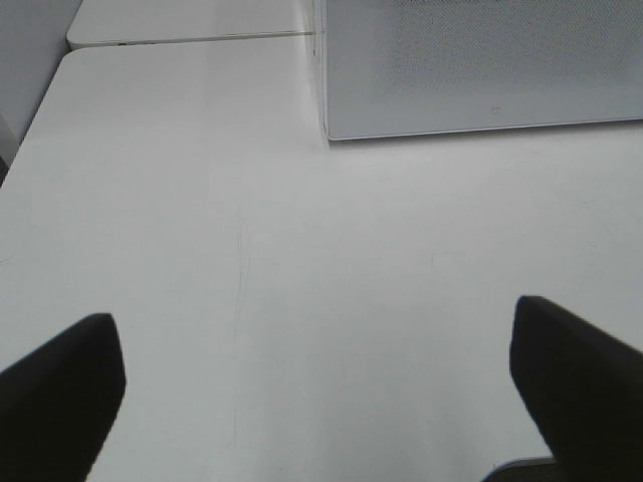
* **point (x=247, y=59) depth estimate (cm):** 66.3
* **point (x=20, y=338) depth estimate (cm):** 40.6
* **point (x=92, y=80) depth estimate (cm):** 64.5
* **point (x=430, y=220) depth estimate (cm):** 46.9
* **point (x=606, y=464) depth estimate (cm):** 8.8
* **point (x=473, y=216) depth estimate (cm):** 47.1
